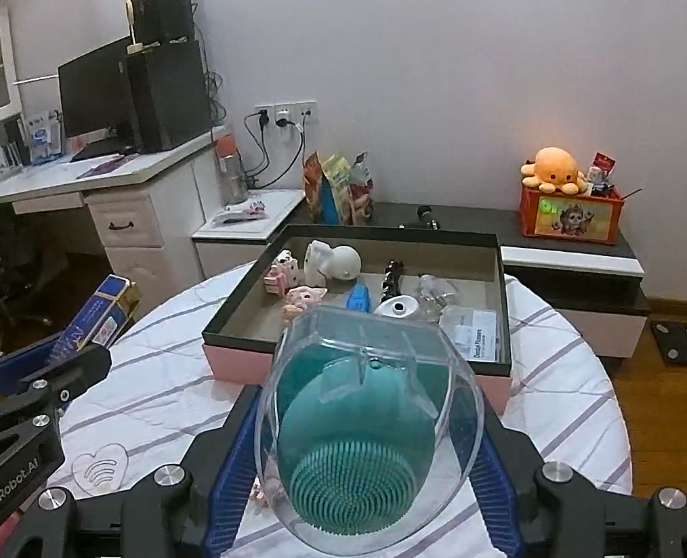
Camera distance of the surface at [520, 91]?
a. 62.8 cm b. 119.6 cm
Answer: b
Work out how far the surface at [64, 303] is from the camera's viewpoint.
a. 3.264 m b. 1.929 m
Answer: b
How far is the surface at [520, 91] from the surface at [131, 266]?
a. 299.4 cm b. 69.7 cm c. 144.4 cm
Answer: c
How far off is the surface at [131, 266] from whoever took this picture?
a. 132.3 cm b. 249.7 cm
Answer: a
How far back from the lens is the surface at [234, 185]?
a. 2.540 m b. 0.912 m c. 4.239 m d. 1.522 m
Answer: d
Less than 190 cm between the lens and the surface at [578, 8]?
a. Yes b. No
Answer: a
